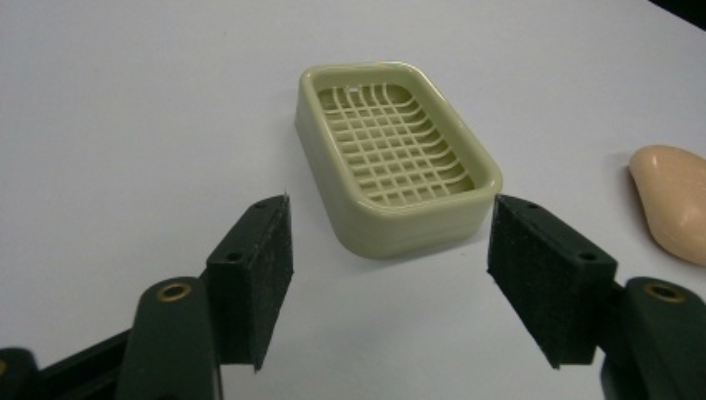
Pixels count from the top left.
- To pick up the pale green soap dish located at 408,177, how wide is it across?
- 8.9 centimetres
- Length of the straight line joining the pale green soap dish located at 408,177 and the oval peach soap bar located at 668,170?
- 17.0 centimetres
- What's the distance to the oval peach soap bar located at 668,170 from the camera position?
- 22.4 centimetres
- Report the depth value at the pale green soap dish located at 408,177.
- 19.4 centimetres
